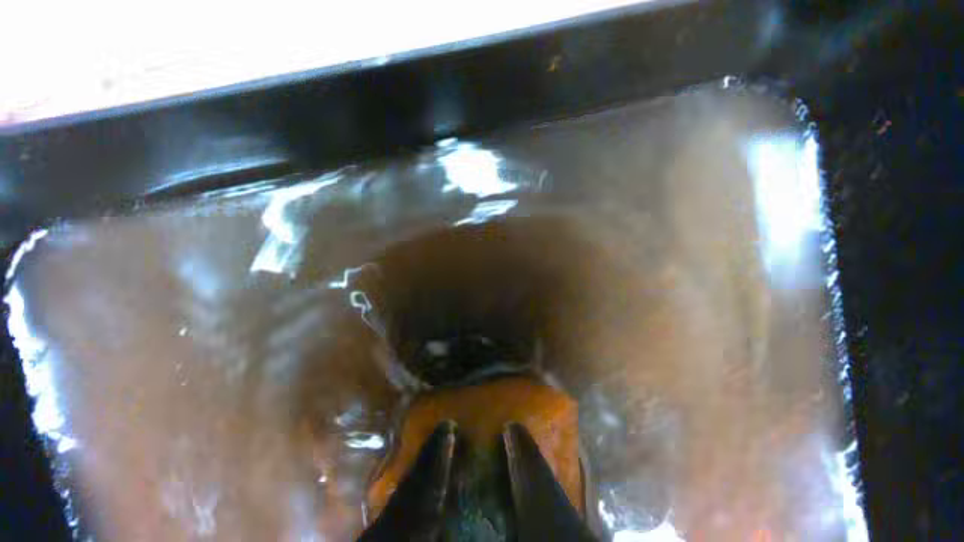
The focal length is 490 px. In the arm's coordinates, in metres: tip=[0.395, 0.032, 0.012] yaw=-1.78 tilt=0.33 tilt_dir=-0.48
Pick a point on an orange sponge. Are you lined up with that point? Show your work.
Orange sponge: at (481, 437)
Where the gripper would land: (476, 448)
Error right in the image ≈ 0.001 m
Error up in the image ≈ 0.004 m
Image right, in the arm's axes = (cos(yaw), sin(yaw)) = (cos(-1.78), sin(-1.78)) = (-0.208, -0.978)
Image up, in the arm's axes = (-sin(yaw), cos(yaw)) = (0.978, -0.208)
Move = error right × image right + error up × image up = 0.001 × (-0.208, -0.978) + 0.004 × (0.978, -0.208) = (0.004, -0.002) m
Target = tip + move = (0.395, 0.032) + (0.004, -0.002) = (0.399, 0.030) m
Length of the move = √(0.004² + (-0.002)²) = 0.004 m
Lined up (within 0.02 m)? 0.004 < 0.02, so yes
